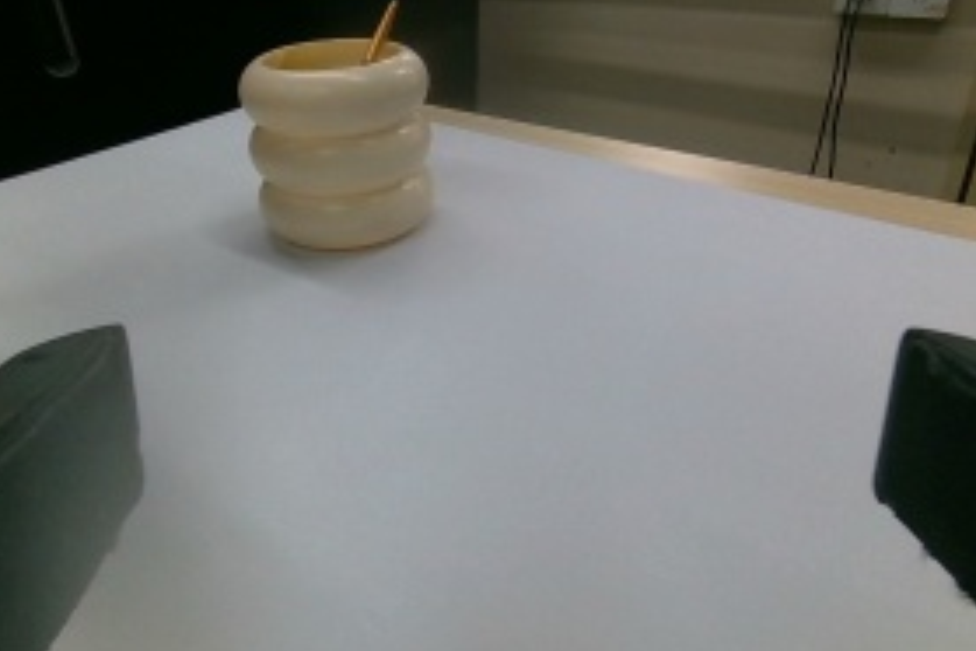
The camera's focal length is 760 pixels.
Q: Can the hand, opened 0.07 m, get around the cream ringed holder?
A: No.
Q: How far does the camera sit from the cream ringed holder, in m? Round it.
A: 0.39 m.
